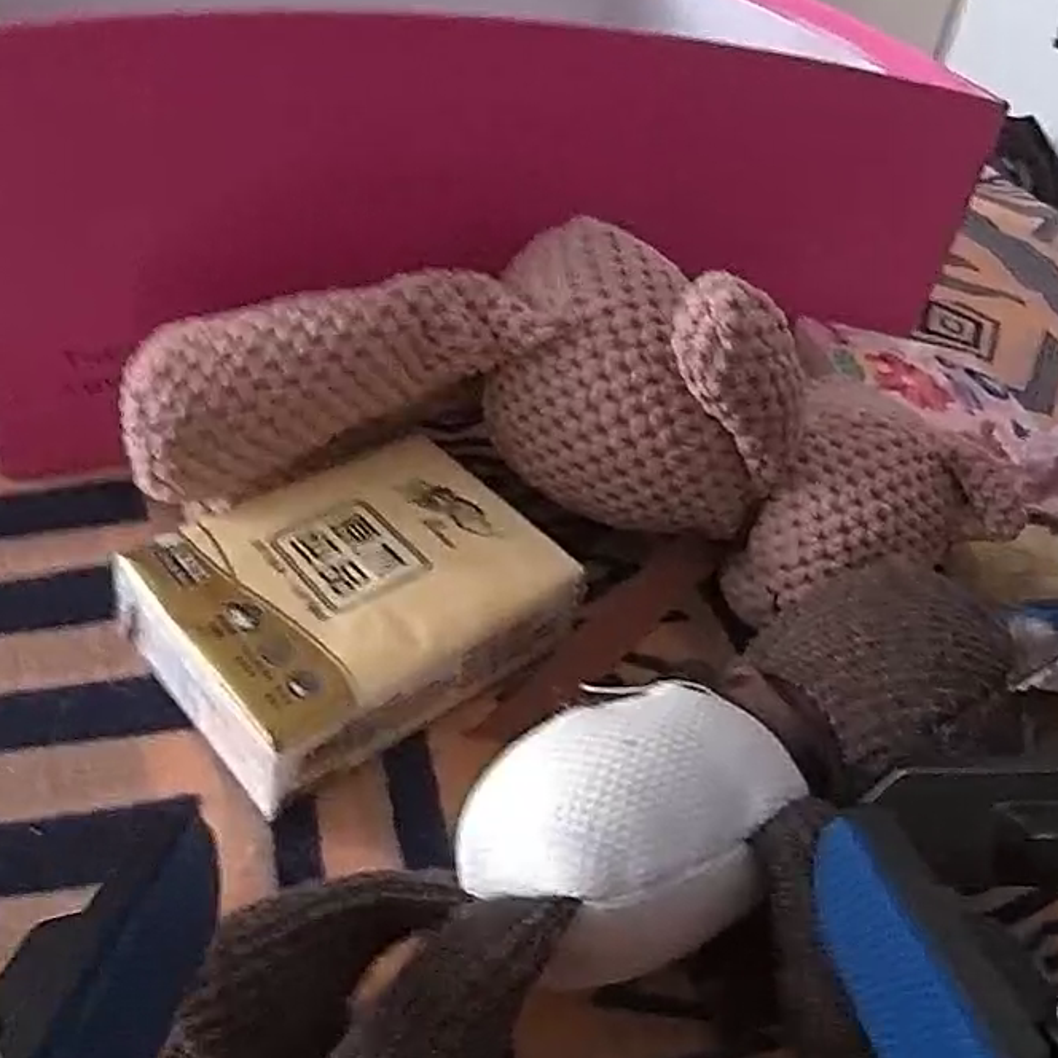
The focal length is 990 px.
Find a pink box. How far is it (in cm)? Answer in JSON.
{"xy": [453, 207], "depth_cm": 21.1}
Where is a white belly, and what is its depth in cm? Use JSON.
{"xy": [628, 845], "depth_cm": 11.6}
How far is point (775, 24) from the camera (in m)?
0.338
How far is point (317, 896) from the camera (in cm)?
12.4
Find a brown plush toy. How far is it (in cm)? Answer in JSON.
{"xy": [883, 654], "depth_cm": 14.3}
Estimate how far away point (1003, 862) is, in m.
0.117
